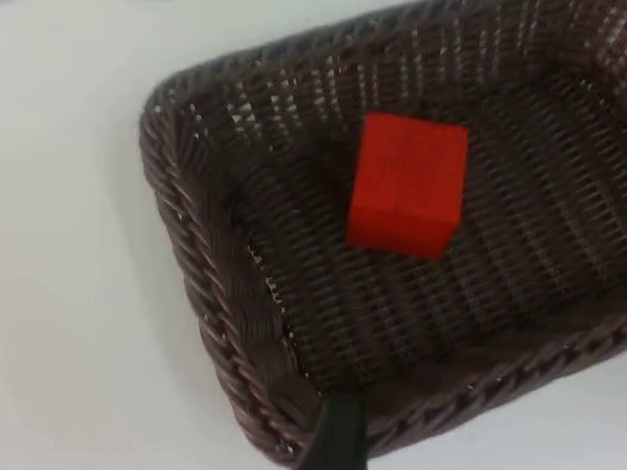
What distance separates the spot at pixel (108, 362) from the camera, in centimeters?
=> 36.9 centimeters.
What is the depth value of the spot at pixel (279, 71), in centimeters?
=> 35.2 centimeters.
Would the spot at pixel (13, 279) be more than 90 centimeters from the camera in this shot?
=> No.
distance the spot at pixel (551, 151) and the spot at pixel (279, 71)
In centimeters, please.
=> 15.9 centimeters.
